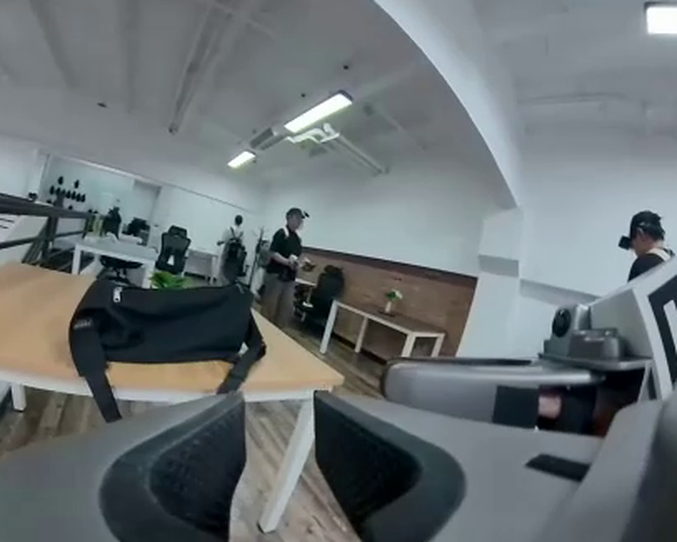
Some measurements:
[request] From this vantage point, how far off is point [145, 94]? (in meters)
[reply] 3.33 m
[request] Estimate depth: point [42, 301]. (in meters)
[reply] 0.41 m
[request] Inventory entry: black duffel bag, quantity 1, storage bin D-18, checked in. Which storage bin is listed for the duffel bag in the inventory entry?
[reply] The duffel bag is listed under storage bin D-18.
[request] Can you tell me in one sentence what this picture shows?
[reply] A gripper's jaws are in front of a wooden-topped table holding a black bag, in a white-walled office with desks, chairs and a few people in the background.
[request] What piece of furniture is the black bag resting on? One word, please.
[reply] Table
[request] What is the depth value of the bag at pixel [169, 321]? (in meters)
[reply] 0.48 m
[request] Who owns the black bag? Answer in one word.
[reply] Unknown
